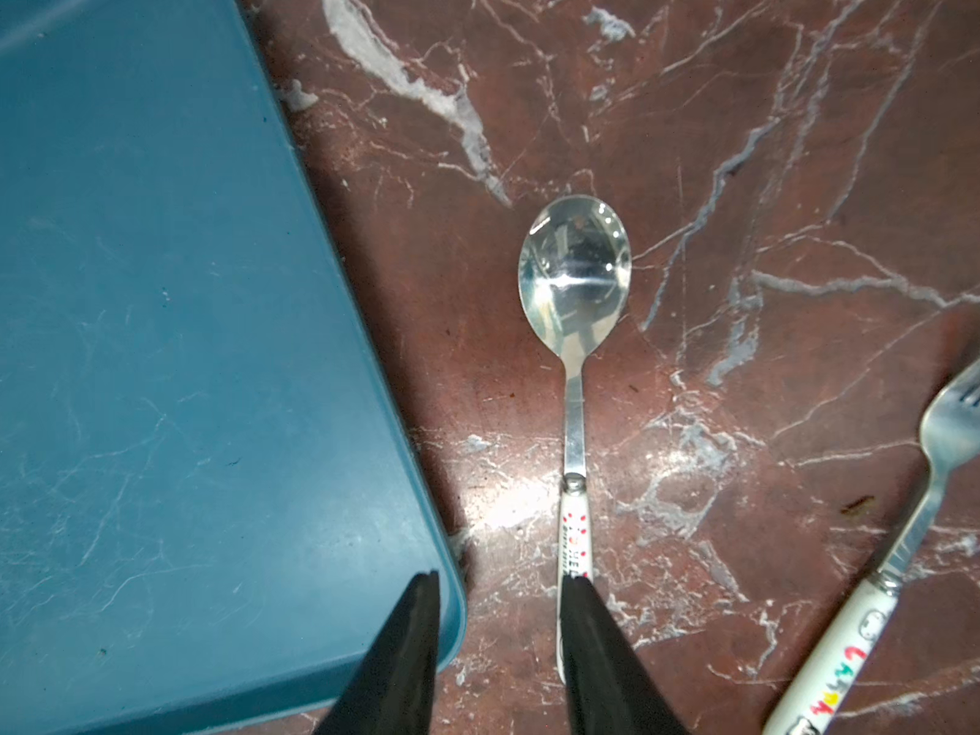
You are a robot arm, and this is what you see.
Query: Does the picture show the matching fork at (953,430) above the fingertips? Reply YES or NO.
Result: YES
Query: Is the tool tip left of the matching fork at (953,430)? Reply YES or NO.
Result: YES
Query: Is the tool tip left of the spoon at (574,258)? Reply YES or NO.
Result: YES
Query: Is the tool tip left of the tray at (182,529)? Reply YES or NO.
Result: NO
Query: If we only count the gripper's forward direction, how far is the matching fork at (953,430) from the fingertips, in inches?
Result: Roughly 2.2 in
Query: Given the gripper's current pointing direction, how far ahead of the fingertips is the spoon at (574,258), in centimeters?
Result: Roughly 6.1 cm
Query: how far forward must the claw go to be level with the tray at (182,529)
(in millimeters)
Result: Roughly 63 mm
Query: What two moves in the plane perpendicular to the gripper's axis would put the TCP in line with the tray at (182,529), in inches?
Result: Left: 5.3 in, then down: 1.9 in
